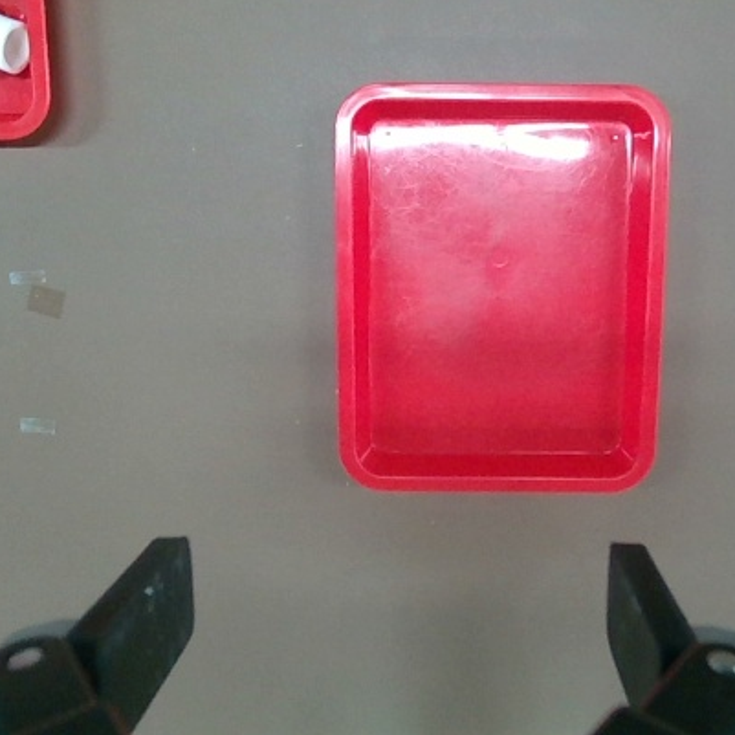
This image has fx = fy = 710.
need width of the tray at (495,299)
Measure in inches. 10.5 inches
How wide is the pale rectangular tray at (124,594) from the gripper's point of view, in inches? I'd need a view that shows the pale rectangular tray, and this one doesn't.
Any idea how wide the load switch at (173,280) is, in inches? No load switch in view, so I can't say.
